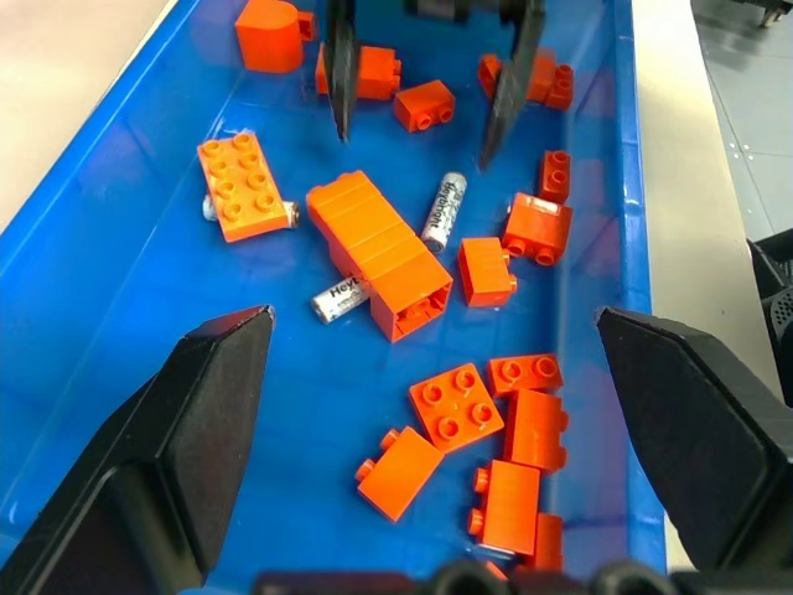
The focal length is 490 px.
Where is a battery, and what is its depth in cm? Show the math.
Location: (337, 300)
Edges: (317, 313), (360, 286)
Span in pixels = √((360 - 317)² + (313 - 286)²) = 51 px
Actual span ≈ 2.2 cm
Distance = focal length × actual span / span in pixels = 490 × 2.2 / 51 = 21.1 cm
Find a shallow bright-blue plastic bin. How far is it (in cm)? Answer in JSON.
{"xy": [114, 265], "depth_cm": 21.2}
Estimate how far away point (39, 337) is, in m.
0.178
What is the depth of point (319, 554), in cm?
17.2
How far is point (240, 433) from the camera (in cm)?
8.0
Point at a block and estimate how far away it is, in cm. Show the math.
Location: (452, 403)
Edges: (439, 375), (472, 441)
Span in pixels = √((472 - 439)² + (441 - 375)²) = 74 px
Actual span ≈ 2.9 cm
Distance = focal length × actual span / span in pixels = 490 × 2.9 / 74 = 19.2 cm
